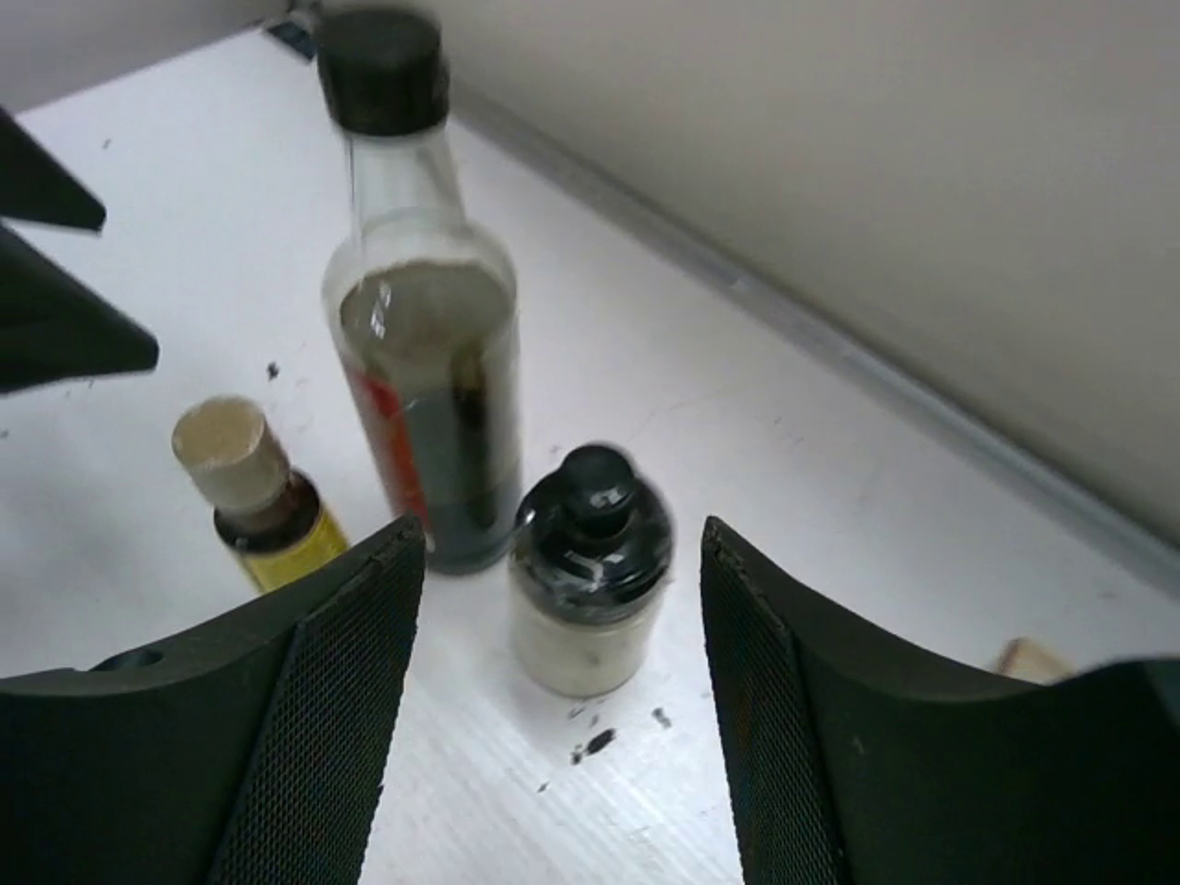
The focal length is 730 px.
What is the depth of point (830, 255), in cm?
46.6
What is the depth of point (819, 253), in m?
0.471
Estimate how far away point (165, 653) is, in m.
0.079
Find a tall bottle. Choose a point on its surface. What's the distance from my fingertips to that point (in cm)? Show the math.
Where the fingertips would meet: pixel (559, 533), depth ≈ 14.9 cm
Tall bottle: pixel (419, 290), depth ≈ 22.4 cm
Forward = object depth − fingertip depth = 22.4 − 14.9 = 7.5 cm
Right of the fingertips ≈ -4.7 cm
Down from the fingertips ≈ -6.7 cm
Total distance = √(forward² + right² + down²) = √(7.5² + (-4.7)² + (-6.7)²) = 11.1 cm
